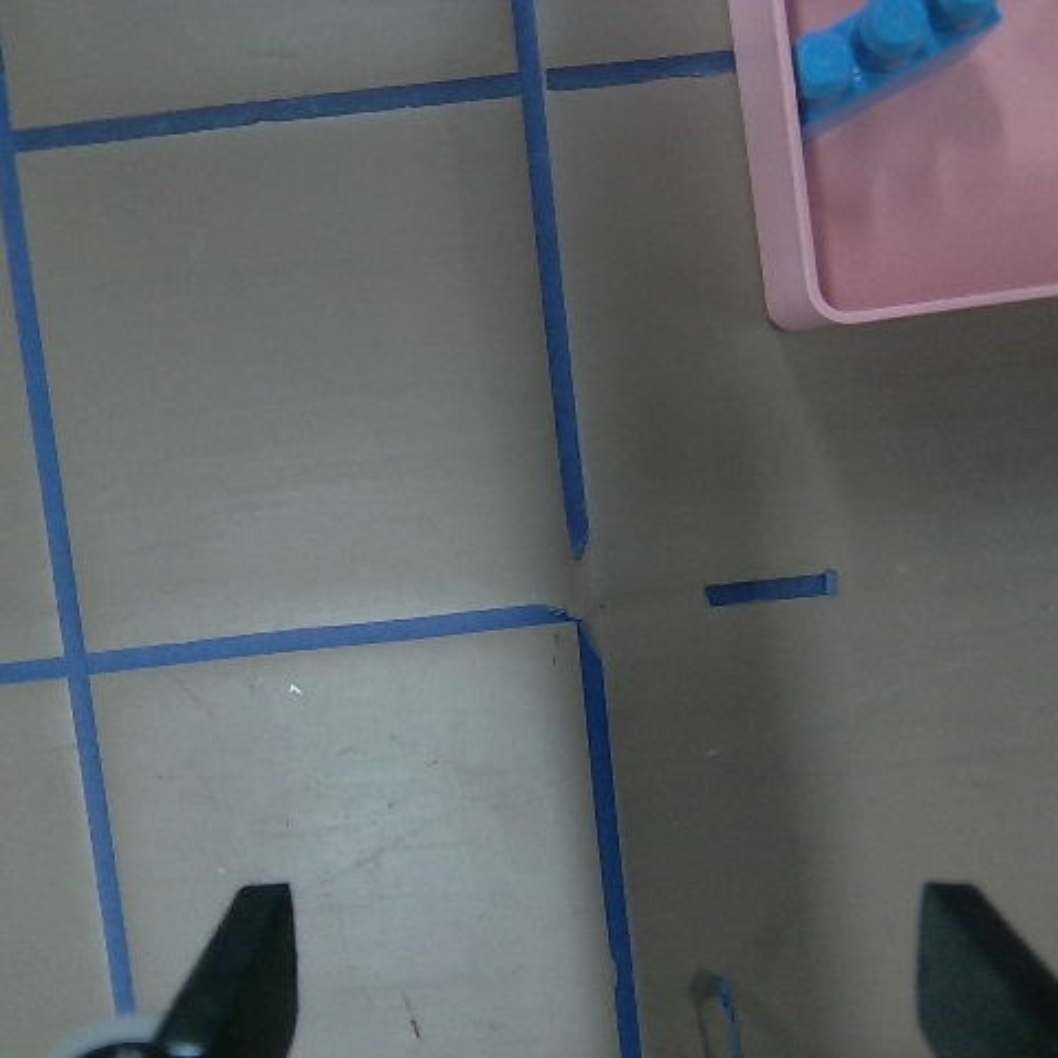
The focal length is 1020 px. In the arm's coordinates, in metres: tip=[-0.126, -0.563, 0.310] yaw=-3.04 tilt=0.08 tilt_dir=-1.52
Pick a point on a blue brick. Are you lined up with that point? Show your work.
Blue brick: at (889, 45)
Going straight down, the gripper lands at: (565, 634)
Error right in the picture ≈ 0.129 m
Error up in the picture ≈ 0.237 m
Picture right, in the arm's axes = (cos(yaw), sin(yaw)) = (cos(-3.04), sin(-3.04)) = (-0.995, -0.101)
Picture up, in the arm's axes = (-sin(yaw), cos(yaw)) = (0.101, -0.995)
Move = error right × picture right + error up × picture up = 0.129 × (-0.995, -0.101) + 0.237 × (0.101, -0.995) = (-0.104, -0.249) m
New position = tip + move = (-0.126, -0.563) + (-0.104, -0.249) = (-0.230, -0.812) m
Length of the move = √((-0.104)² + (-0.249)²) = 0.270 m
Lined up (within 0.02 m)? 0.270 ≥ 0.02, so no
